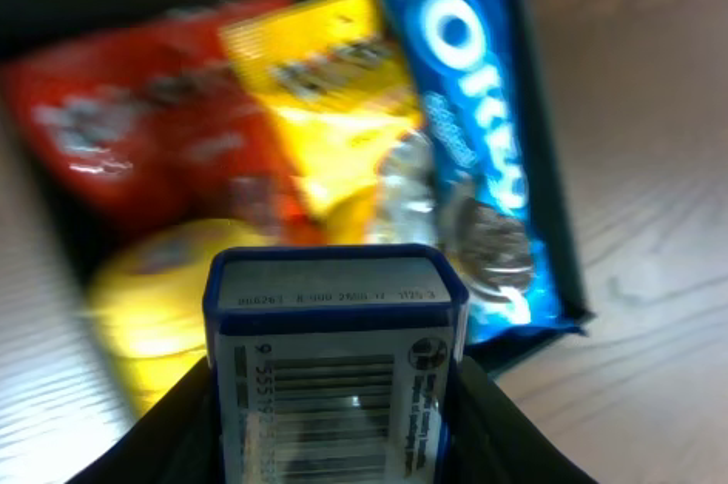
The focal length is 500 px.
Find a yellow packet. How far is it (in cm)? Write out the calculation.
Pixel: (318, 65)
Edges: (291, 8), (377, 172)
Span in the image = sqrt((377 - 291)^2 + (172 - 8)^2) = 185 px
Actual span: about 7.5 cm
Depth = focal length * actual span / span in the image = 500 * 7.5 / 185 = 20.3 cm
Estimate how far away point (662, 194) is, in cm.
36.8
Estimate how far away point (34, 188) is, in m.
0.202
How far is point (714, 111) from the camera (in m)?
0.388
